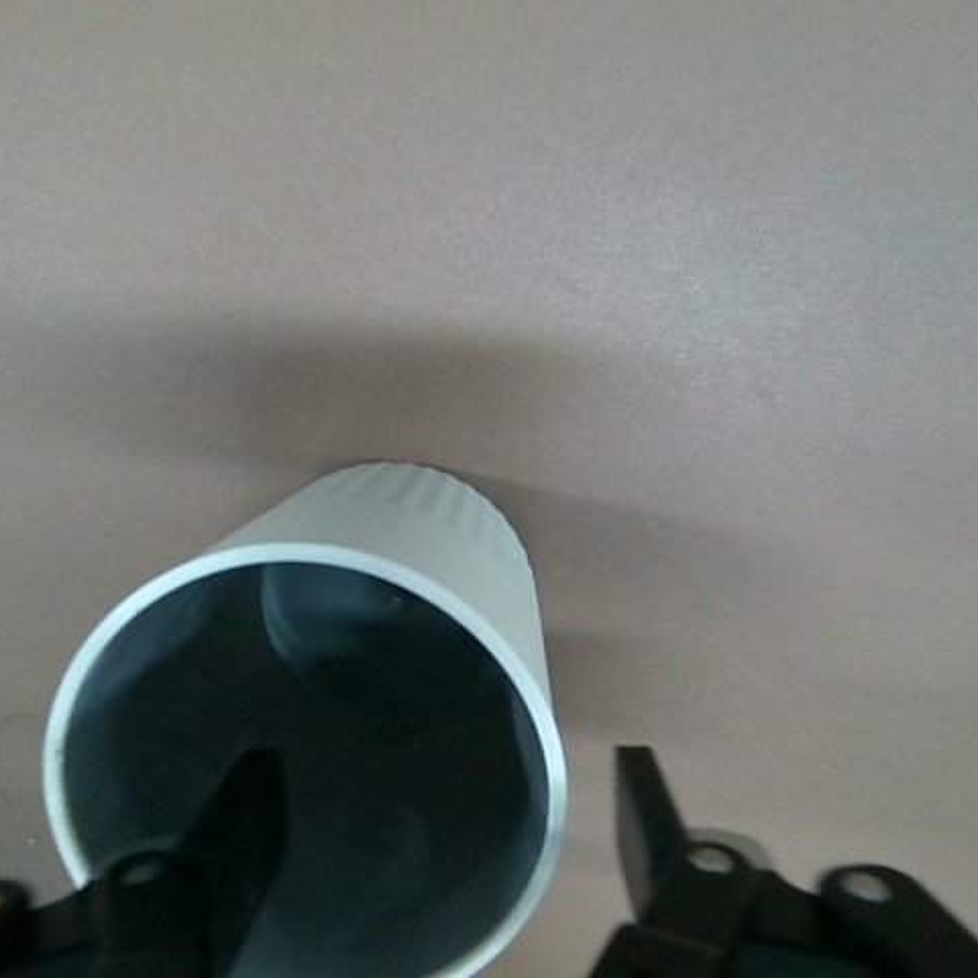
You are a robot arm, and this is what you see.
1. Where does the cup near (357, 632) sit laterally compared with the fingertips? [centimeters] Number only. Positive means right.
-2.7
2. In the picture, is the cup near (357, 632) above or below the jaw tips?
above
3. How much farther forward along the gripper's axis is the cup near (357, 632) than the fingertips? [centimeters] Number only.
4.9
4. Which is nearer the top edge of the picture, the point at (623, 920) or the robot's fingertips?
the robot's fingertips
